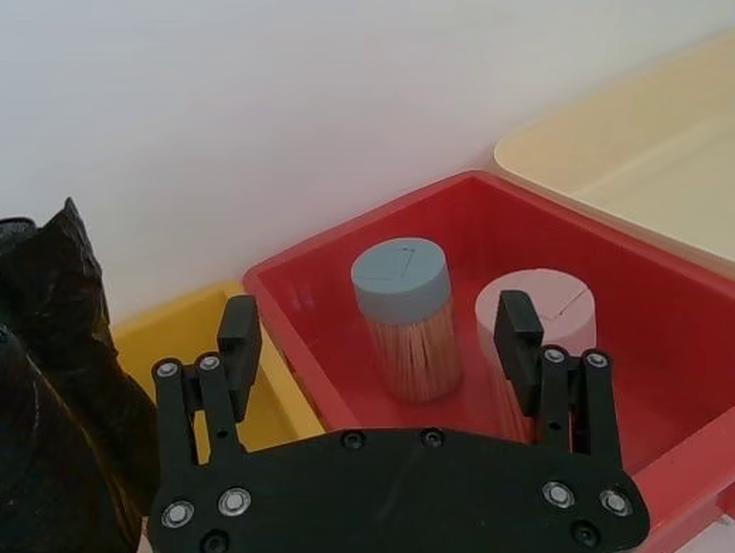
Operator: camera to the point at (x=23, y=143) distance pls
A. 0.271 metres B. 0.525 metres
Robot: A. 0.271 metres
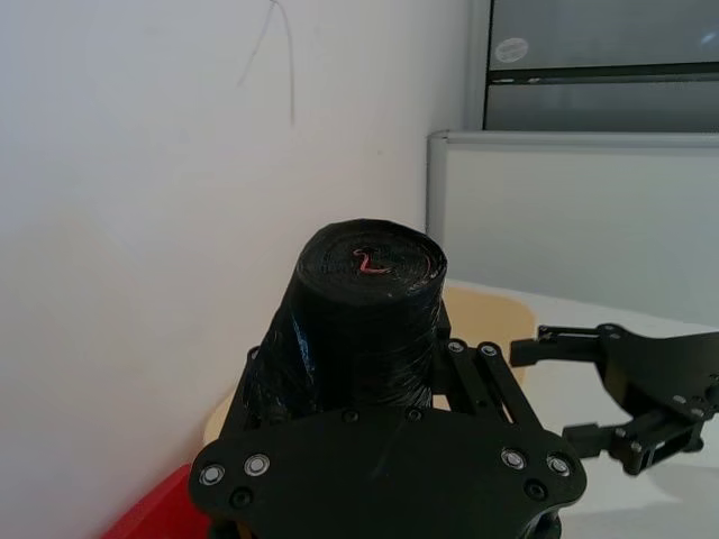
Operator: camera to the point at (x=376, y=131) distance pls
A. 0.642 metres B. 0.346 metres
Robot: A. 0.642 metres
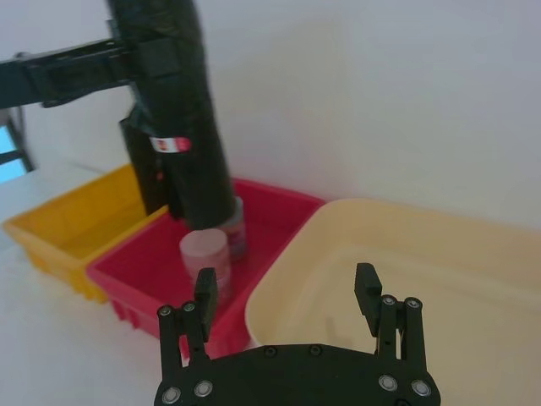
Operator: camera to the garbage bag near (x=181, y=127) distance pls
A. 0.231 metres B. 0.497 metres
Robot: A. 0.231 metres
